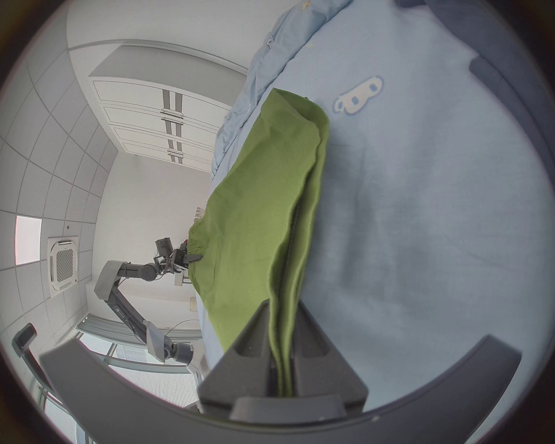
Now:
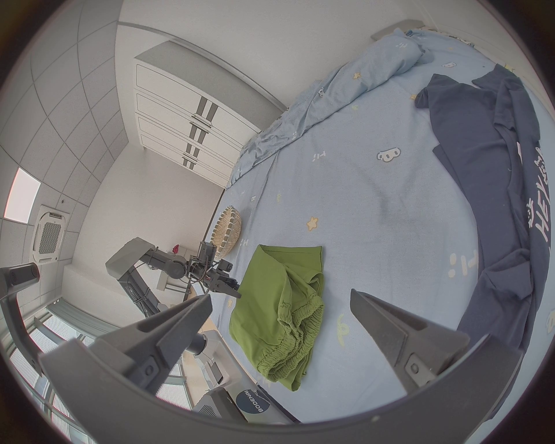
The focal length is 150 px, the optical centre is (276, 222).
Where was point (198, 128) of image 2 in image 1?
[171, 122]
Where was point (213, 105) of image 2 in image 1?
[177, 95]
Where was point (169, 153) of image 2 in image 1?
[155, 153]
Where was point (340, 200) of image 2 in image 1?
hidden
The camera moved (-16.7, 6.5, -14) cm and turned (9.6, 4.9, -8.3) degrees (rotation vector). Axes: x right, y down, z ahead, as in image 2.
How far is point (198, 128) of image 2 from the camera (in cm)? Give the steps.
Same point in image 1: (171, 122)
Lens distortion: too large to triangulate
Depth ≈ 139.1 cm
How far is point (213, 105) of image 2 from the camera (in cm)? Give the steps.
Same point in image 1: (177, 95)
Lens distortion: too large to triangulate
Depth ≈ 109.6 cm
